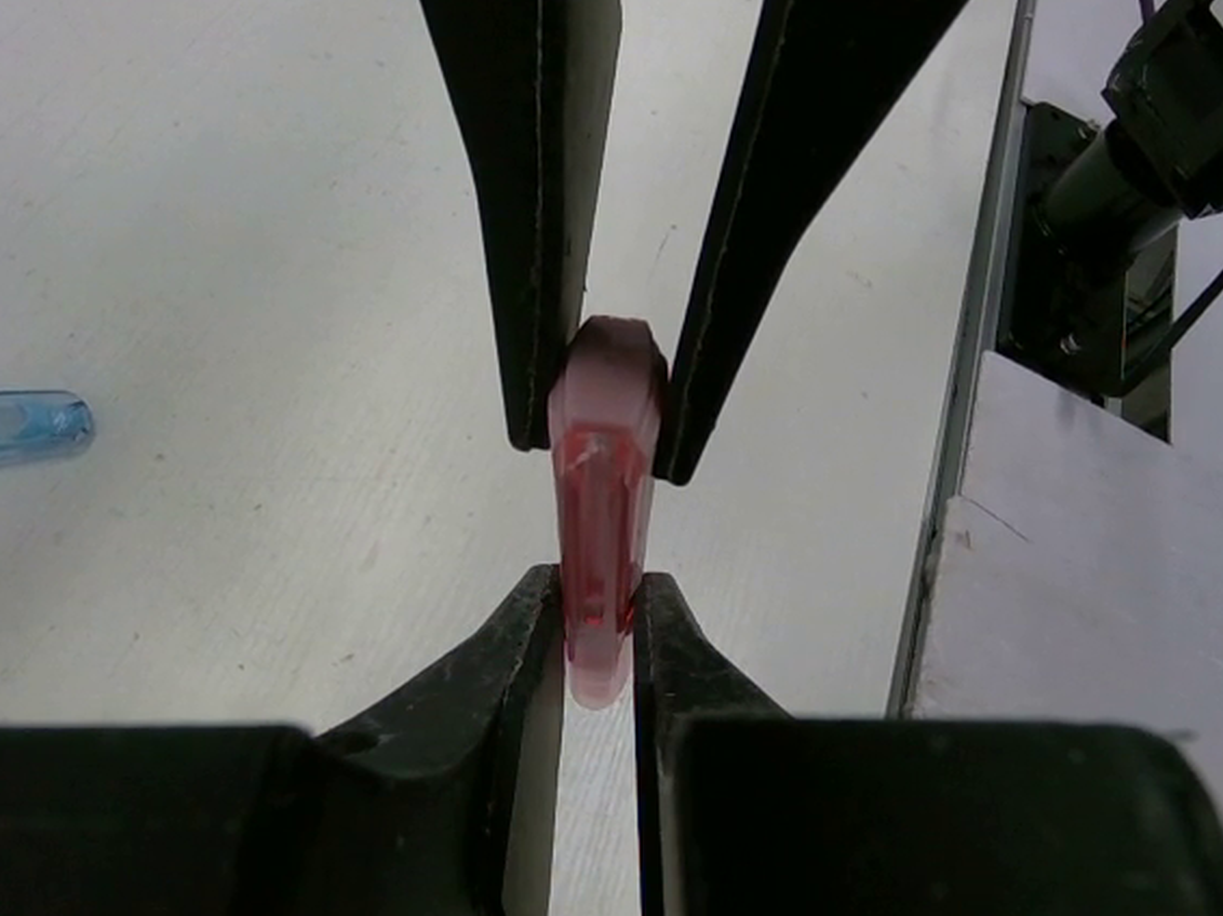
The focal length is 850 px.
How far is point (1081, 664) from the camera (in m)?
0.379
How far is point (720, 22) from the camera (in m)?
0.482
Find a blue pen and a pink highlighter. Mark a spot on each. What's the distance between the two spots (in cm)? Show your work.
Blue pen: at (5, 426), depth ≈ 28.2 cm
Pink highlighter: at (610, 389), depth ≈ 10.9 cm
Difference across the image ≈ 20.9 cm
Depth difference = 28.2 - 10.9 = 17.3 cm
Distance = √(difference across the image² + depth difference²) = √(20.9² + 17.3²) = 27.1 cm
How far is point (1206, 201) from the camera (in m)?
0.392
